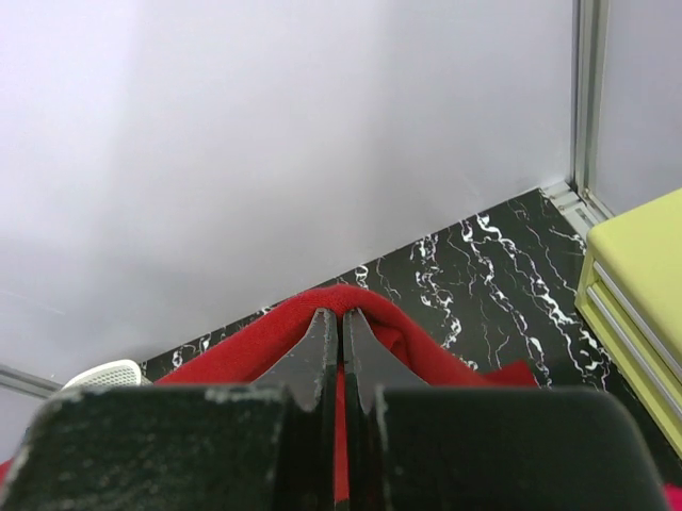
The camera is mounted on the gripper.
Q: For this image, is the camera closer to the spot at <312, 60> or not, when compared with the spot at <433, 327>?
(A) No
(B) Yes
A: (B)
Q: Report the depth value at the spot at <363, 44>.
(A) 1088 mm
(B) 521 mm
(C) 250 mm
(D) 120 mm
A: (B)
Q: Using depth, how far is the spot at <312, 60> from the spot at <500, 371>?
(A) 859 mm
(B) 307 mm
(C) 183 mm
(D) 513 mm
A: (D)
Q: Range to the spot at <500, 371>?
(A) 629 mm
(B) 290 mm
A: (A)
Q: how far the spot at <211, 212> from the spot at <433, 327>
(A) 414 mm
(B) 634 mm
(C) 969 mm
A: (A)
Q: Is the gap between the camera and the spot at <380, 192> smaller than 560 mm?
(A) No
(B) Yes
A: (A)
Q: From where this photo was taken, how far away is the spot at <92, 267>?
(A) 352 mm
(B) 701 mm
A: (B)
